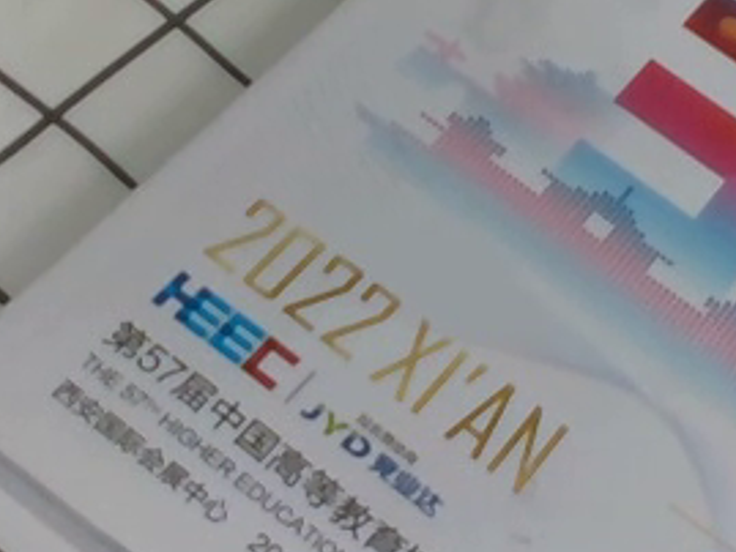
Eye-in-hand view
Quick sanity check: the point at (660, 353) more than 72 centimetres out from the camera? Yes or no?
No.
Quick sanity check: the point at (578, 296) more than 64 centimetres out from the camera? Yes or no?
No.
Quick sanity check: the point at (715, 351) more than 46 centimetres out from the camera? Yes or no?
No.
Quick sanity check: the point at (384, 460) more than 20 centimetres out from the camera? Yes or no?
Yes.
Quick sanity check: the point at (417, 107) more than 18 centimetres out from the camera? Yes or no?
Yes.
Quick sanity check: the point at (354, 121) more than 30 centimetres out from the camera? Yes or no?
Yes.
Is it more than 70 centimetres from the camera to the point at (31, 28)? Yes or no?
No.
